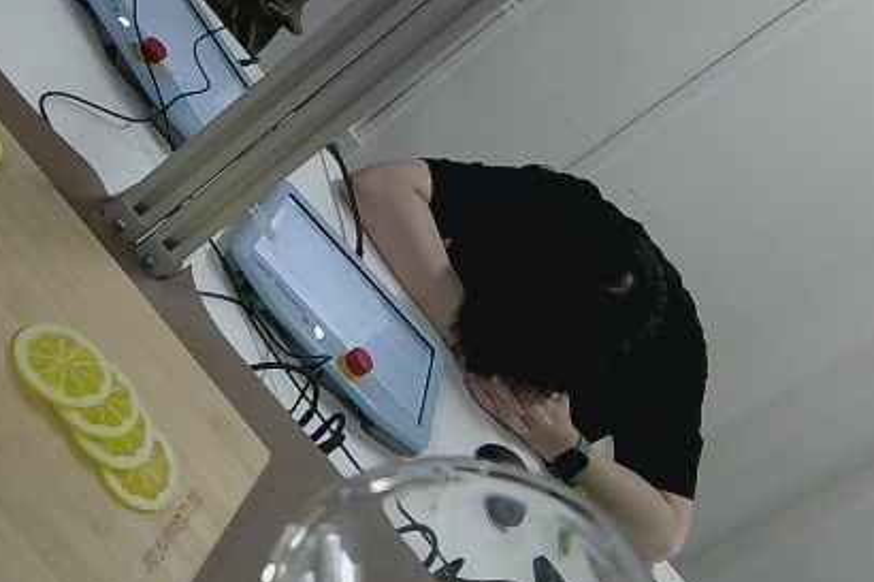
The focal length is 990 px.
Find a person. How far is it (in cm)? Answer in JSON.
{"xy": [574, 297], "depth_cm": 127.3}
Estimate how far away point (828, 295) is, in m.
2.534
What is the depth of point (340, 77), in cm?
63.2
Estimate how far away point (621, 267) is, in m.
1.284
